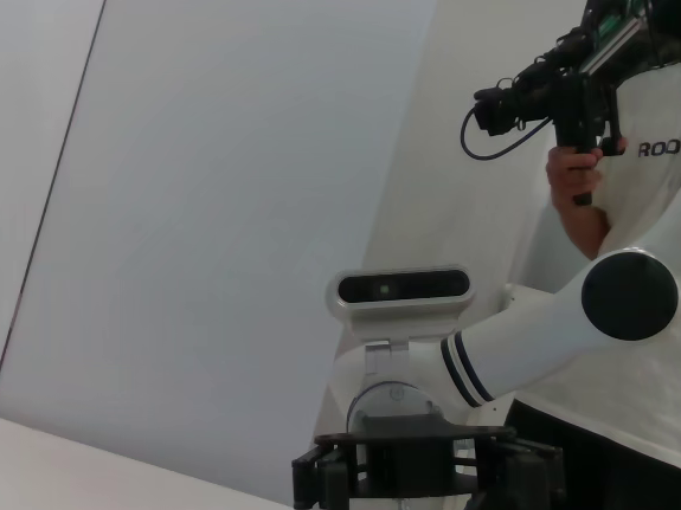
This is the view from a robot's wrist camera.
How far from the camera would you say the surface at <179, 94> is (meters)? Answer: Approximately 0.926 meters.
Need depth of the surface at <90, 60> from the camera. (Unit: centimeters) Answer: I'd estimate 92.1 centimeters.
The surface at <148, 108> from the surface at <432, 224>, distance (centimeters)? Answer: About 118.5 centimeters, straight-line.
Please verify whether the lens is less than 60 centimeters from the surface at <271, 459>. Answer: nope
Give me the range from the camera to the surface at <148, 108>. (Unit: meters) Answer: Its depth is about 0.922 meters.
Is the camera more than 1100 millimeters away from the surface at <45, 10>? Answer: nope
